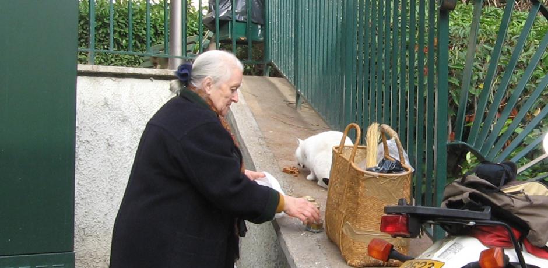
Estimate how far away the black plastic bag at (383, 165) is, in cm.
231.8
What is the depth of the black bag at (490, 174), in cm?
176.1
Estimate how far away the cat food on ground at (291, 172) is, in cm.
375.0
